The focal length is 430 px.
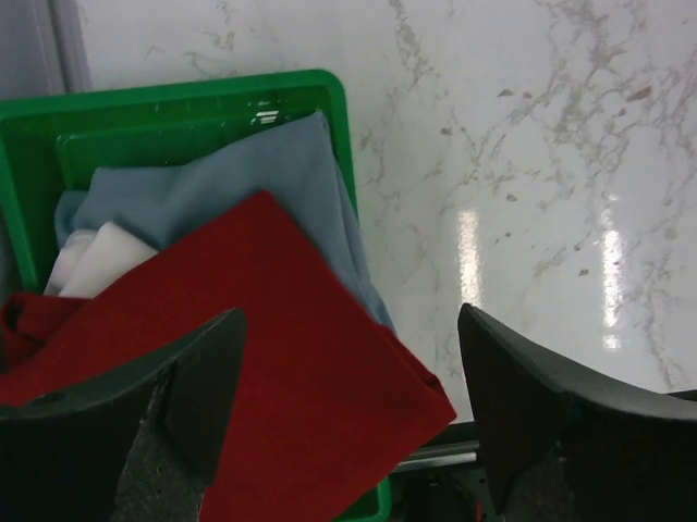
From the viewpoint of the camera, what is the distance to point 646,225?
1.326 ft

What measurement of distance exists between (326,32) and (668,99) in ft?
1.03

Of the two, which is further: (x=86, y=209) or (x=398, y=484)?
(x=398, y=484)

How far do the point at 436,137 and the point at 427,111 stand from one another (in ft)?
0.08

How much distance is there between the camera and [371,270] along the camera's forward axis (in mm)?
388

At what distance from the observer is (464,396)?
1.374 feet

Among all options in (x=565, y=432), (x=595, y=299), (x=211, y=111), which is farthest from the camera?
(x=595, y=299)

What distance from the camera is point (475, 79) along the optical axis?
368 millimetres

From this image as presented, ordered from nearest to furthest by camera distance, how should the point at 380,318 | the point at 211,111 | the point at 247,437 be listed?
the point at 247,437, the point at 380,318, the point at 211,111

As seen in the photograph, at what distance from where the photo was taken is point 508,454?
102 mm

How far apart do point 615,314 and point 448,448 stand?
0.21 meters

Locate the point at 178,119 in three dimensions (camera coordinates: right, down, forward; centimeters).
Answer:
(-13.8, -11.2, 33.2)

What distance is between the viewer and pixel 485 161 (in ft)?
1.25

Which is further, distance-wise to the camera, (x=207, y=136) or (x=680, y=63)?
(x=680, y=63)

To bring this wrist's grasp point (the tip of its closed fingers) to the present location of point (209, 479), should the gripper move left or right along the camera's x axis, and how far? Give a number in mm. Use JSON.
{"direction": "left", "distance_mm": 37}

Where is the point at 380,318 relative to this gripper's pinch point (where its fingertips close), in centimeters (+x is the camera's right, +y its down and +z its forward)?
(1.9, 1.9, 13.9)

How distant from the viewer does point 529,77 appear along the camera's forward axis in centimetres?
37.2

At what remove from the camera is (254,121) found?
34.1 cm

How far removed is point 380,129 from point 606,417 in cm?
33.5

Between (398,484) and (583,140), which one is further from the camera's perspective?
(398,484)

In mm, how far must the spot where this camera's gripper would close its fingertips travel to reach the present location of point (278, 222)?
139

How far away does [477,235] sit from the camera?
0.39 metres

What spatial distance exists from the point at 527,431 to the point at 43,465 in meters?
0.09

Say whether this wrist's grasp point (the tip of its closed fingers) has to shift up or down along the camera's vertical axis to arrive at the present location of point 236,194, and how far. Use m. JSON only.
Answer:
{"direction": "up", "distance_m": 0.064}

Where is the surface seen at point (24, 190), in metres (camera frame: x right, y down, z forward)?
(-0.235, -0.051, 0.301)

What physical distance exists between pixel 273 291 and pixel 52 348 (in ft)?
0.45

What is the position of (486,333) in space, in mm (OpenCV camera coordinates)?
(37, 20, 120)
